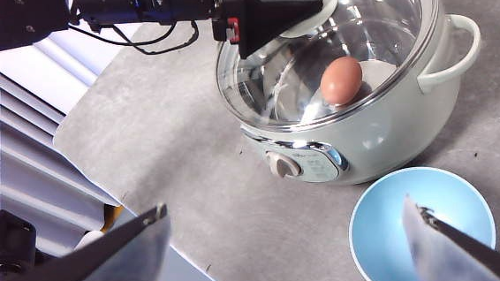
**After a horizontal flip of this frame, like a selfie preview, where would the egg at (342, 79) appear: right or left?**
left

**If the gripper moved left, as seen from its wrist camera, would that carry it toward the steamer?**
no

